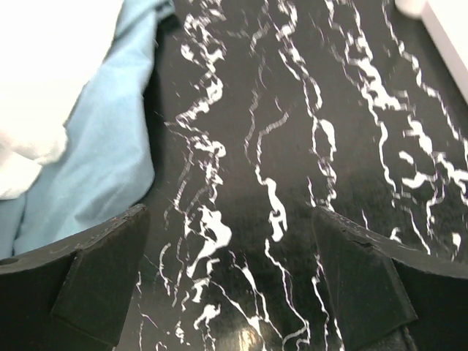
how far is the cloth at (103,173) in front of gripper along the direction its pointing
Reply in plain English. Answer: The remaining forward travel before the fingers are even with the cloth at (103,173) is 8.9 centimeters.
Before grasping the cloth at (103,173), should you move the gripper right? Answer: nope
